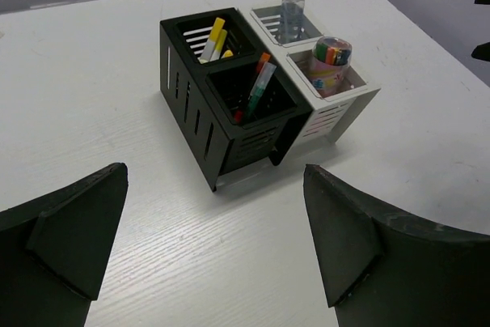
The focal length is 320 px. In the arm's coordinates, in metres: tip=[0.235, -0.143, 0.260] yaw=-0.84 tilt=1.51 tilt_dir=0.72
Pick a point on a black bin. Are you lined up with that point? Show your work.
Black bin: at (203, 94)
Going straight down, the gripper lands at: (178, 282)
Error right in the picture ≈ 0.003 m
Error up in the picture ≈ 0.165 m
Picture right, in the arm's axes = (cos(yaw), sin(yaw)) = (cos(-0.84), sin(-0.84)) = (0.667, -0.745)
Picture up, in the arm's axes = (-sin(yaw), cos(yaw)) = (0.745, 0.667)
Move = error right × picture right + error up × picture up = 0.003 × (0.667, -0.745) + 0.165 × (0.745, 0.667) = (0.125, 0.108) m
Goal = tip + move = (0.235, -0.143) + (0.125, 0.108) = (0.360, -0.035) m
Distance to move = √(0.125² + 0.108²) = 0.165 m
Lined up (within 0.02 m)? 0.165 ≥ 0.02, so no
